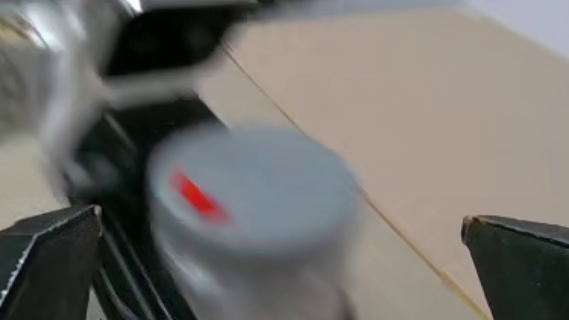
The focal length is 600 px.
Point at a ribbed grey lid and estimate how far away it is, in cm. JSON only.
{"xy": [258, 191], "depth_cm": 13.7}
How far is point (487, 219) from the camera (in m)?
0.098
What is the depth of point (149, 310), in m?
0.151
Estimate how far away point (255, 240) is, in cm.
12.3
